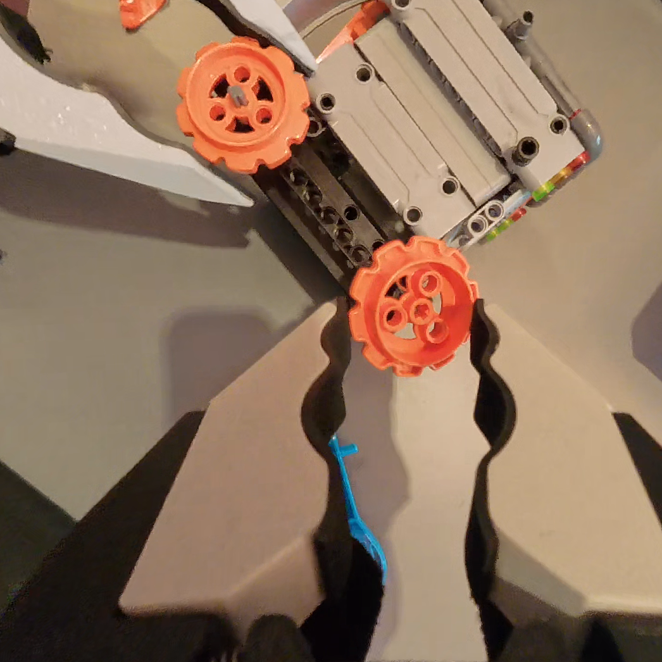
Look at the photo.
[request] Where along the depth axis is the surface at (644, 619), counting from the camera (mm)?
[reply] 54 millimeters
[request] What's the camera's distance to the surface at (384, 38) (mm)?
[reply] 179 millimeters
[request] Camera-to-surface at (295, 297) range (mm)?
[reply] 263 millimeters
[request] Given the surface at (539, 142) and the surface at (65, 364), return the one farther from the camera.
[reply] the surface at (65, 364)
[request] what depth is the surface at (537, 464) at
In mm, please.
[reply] 76 millimeters
